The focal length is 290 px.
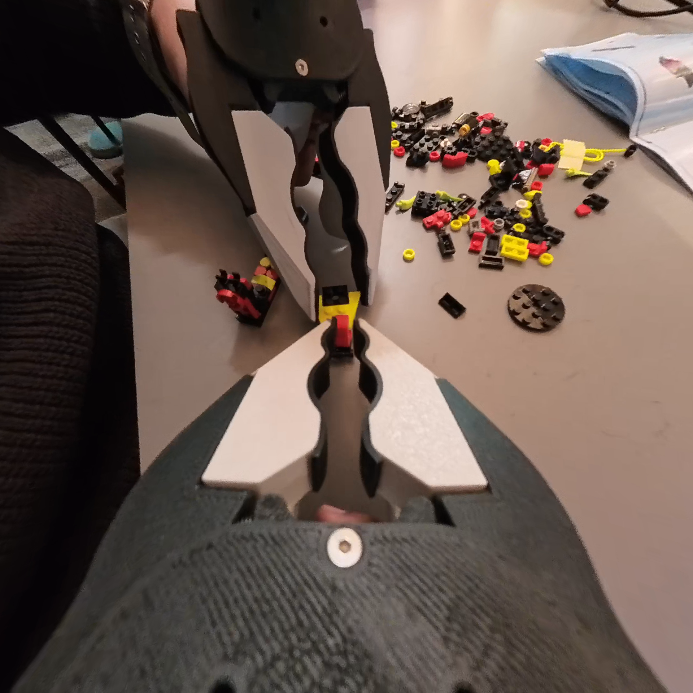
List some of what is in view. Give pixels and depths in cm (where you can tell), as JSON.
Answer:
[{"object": "instruction booklet", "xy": [618, 86], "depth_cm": 23.5}, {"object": "black round plate", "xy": [535, 307], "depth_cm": 18.0}, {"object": "small black tile", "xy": [452, 304], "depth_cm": 18.6}, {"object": "grey table", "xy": [487, 412]}]

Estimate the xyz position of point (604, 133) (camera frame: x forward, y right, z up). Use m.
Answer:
(0.238, 0.212, 0.175)

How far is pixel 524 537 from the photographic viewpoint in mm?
55

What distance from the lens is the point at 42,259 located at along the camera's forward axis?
0.154 m

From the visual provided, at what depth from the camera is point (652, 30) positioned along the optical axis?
0.290 metres

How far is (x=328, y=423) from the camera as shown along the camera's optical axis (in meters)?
0.163

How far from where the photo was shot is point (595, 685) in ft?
0.122

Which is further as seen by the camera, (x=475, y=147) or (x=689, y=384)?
(x=475, y=147)

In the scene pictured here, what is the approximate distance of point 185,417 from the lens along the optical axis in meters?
0.170

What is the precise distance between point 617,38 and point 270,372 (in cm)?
46.5

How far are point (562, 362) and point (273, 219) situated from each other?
0.176 m

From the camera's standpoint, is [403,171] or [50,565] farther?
[403,171]

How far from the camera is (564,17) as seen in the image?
31.2cm

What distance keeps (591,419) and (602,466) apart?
23 millimetres

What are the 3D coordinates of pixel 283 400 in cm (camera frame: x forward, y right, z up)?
(8.5, -1.8, -1.6)

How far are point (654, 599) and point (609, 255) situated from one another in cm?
18.7

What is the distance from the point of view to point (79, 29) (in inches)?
7.72

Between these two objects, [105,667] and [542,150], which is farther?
[542,150]
